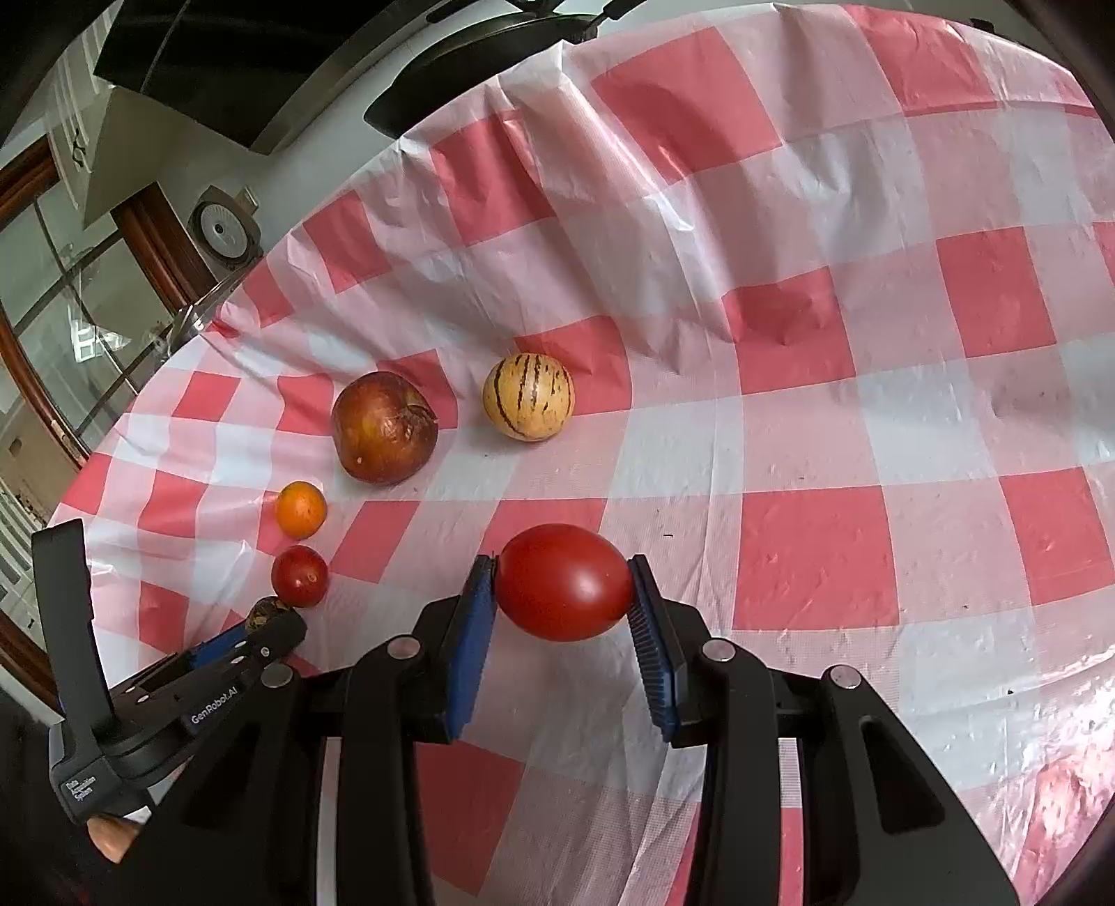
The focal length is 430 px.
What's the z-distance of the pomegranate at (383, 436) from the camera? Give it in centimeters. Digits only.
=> 22.4
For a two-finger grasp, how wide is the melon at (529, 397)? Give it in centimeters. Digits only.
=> 4.6
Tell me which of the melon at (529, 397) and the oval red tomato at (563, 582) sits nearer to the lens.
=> oval red tomato
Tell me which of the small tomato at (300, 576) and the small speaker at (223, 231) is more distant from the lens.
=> small speaker
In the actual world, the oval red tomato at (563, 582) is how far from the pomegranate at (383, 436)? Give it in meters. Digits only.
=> 0.164
